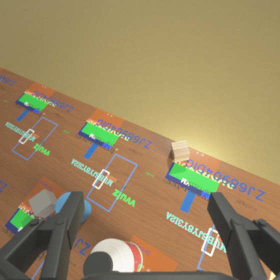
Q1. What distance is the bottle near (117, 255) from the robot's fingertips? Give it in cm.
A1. 13.2 cm.

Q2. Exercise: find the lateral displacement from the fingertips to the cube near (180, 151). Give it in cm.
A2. 8.4 cm right.

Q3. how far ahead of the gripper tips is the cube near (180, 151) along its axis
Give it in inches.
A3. 9.8 in.

